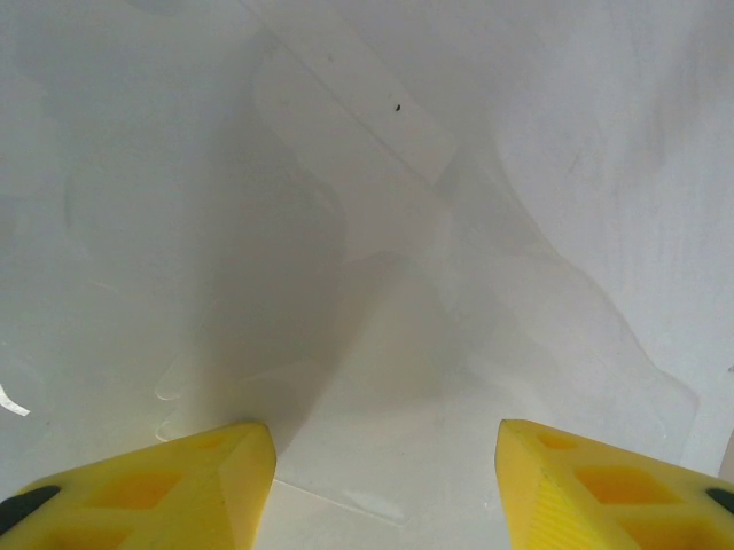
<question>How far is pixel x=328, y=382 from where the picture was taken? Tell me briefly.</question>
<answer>The camera is 9.3 centimeters from pixel x=328, y=382.</answer>
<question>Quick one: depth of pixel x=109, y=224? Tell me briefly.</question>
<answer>Depth: 7.0 centimeters.</answer>
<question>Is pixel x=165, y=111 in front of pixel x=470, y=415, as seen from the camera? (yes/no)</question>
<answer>yes</answer>
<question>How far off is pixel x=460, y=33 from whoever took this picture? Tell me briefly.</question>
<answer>Approximately 8.0 centimeters.</answer>
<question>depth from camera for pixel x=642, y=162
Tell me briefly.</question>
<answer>Roughly 10.4 centimeters from the viewpoint.</answer>
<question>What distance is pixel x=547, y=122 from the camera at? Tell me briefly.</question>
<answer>Close to 9.2 centimeters.</answer>
